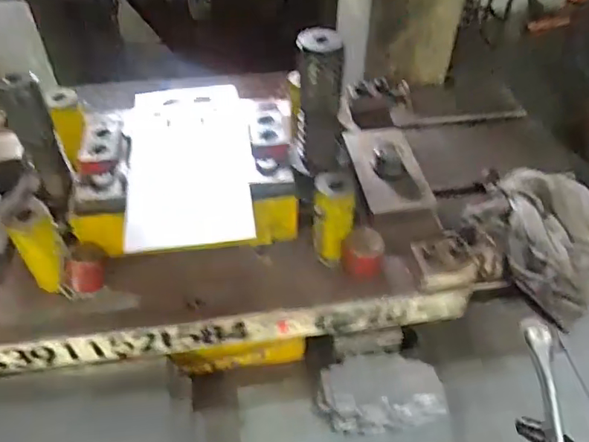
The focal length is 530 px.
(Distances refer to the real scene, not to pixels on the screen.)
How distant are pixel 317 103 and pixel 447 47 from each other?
0.565 meters

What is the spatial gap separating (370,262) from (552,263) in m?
0.292

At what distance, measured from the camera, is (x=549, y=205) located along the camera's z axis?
0.766 metres

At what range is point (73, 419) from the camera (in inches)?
22.25

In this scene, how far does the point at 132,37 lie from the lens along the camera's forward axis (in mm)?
2228

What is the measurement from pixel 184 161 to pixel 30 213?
16.1 cm

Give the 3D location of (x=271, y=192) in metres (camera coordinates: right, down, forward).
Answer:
(-0.025, -0.030, 0.554)

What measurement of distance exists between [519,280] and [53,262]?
0.568 metres

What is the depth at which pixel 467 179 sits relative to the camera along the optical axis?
2.897ft

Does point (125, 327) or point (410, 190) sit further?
point (410, 190)

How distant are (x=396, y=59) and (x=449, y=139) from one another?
0.202m

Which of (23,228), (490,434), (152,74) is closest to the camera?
(23,228)

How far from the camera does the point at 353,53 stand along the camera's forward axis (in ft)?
3.824

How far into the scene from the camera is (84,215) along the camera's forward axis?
545 millimetres

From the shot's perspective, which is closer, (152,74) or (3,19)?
(3,19)

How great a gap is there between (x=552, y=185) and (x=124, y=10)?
1.956m

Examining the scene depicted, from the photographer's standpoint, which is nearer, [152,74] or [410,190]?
[410,190]

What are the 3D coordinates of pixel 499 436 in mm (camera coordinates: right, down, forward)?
(216, 227, 552)

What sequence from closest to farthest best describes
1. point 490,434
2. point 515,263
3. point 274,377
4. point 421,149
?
point 490,434, point 274,377, point 515,263, point 421,149

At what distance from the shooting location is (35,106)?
0.524 metres

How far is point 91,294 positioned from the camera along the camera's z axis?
55.4 cm

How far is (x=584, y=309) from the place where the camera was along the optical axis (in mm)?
678

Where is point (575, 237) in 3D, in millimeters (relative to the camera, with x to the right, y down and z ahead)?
(404, 24, 753)
